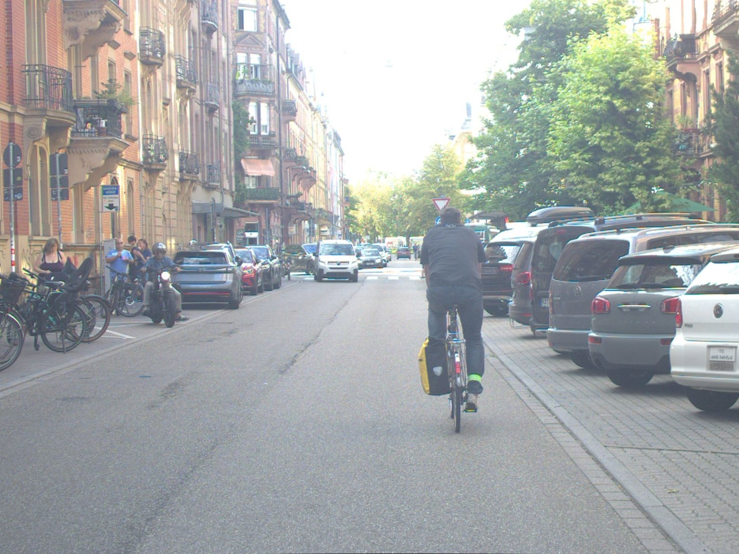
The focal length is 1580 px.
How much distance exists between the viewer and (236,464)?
11.0 metres

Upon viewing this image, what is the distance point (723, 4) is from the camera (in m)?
58.6

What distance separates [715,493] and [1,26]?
26.4 metres

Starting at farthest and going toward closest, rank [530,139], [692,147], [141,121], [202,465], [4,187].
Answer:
[530,139]
[692,147]
[141,121]
[4,187]
[202,465]

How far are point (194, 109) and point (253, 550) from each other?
183ft

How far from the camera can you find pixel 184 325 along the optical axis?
29.2 m

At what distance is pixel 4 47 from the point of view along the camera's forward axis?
3336 centimetres

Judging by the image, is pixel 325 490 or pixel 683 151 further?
pixel 683 151

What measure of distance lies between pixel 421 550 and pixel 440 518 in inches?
36.0

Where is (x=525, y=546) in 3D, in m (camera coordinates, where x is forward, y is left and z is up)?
(8.11, -0.80, -1.38)

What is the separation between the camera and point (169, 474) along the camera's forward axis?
10.6 metres

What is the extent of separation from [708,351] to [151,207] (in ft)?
130

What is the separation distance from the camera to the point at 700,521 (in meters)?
8.65

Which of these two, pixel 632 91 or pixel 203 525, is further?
pixel 632 91

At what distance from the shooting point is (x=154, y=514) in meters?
9.07

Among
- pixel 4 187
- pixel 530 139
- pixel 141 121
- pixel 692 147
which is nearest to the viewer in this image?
pixel 4 187

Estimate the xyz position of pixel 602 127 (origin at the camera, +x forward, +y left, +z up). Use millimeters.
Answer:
(55387, -8147, 5203)

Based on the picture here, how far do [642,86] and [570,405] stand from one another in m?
40.6

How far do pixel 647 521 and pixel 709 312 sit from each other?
4.56 meters

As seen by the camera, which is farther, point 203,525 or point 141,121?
point 141,121

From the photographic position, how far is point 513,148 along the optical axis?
74623 mm

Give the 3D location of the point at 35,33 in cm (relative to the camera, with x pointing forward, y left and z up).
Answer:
(3519, 741, 537)

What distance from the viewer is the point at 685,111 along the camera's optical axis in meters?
66.7
